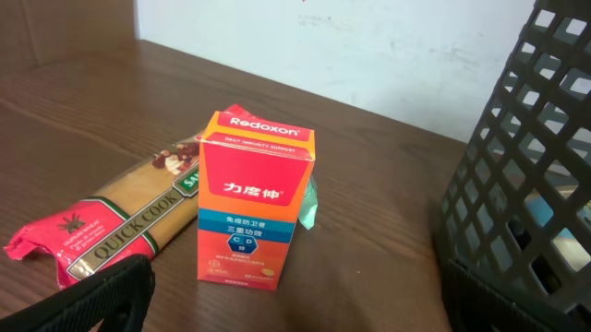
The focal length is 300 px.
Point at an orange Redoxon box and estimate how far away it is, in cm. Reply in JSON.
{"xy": [257, 157], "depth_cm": 17.7}
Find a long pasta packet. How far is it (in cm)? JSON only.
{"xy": [126, 220], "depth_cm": 24.9}
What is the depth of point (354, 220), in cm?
35.2
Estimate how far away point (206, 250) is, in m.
0.23
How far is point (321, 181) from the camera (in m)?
0.40
